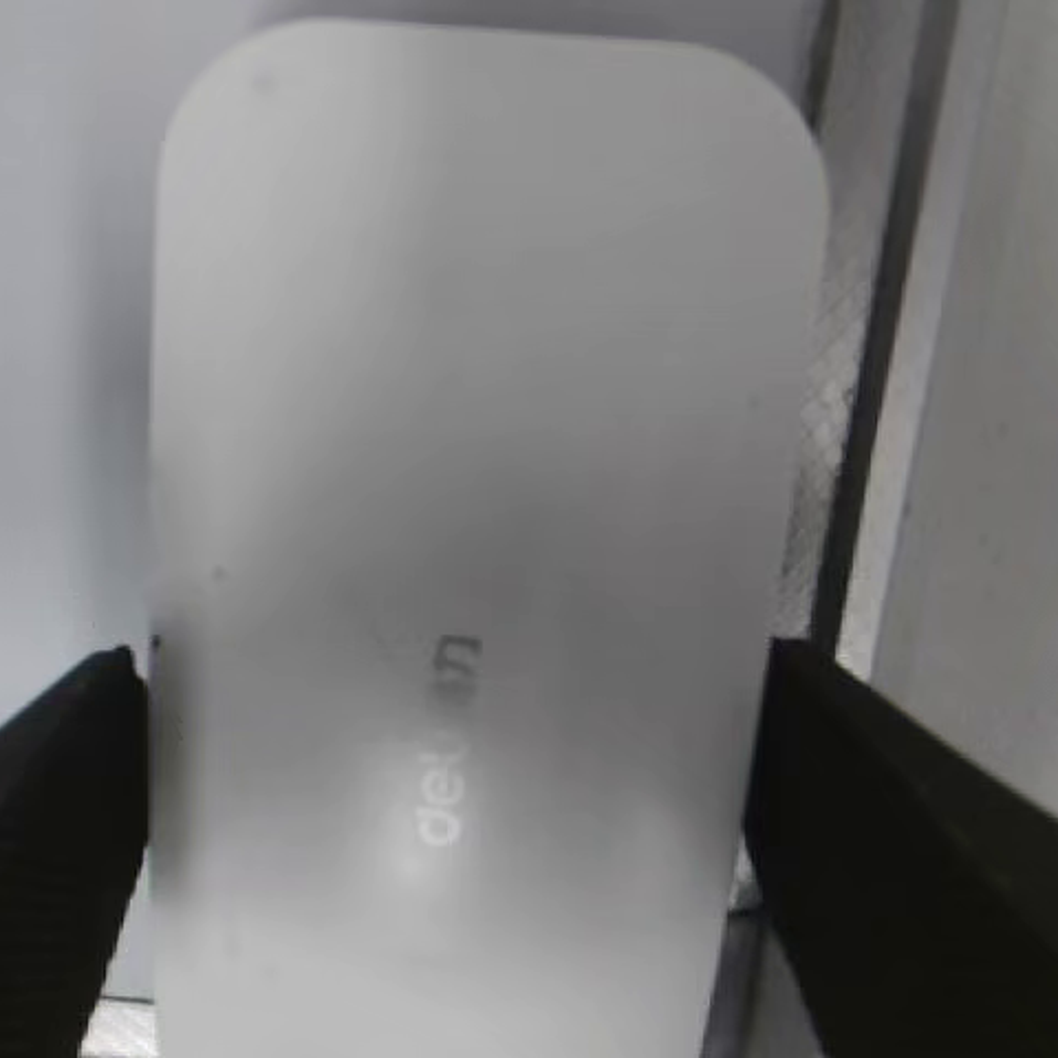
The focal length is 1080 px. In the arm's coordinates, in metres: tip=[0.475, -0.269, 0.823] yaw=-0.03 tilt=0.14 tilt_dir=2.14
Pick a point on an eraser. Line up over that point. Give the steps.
Eraser: at (470, 441)
Where the gripper would land: (442, 715)
Gap right in the picture: about 0.003 m
Gap up in the picture: about 0.034 m
Picture right, in the arm's axes = (cos(yaw), sin(yaw)) = (cos(-0.03), sin(-0.03)) = (1.000, -0.030)
Picture up, in the arm's axes = (-sin(yaw), cos(yaw)) = (0.030, 1.000)
Move = gap right * picture right + gap up * picture up = 0.003 * (1.000, -0.030) + 0.034 * (0.030, 1.000) = (0.004, 0.034) m
New position = tip + move = (0.475, -0.269) + (0.004, 0.034) = (0.479, -0.235) m
Distance to move = sqrt(0.004^2 + 0.034^2) = 0.034 m
Lined up before the move (within 0.02 m)? 0.034 >= 0.02, so no
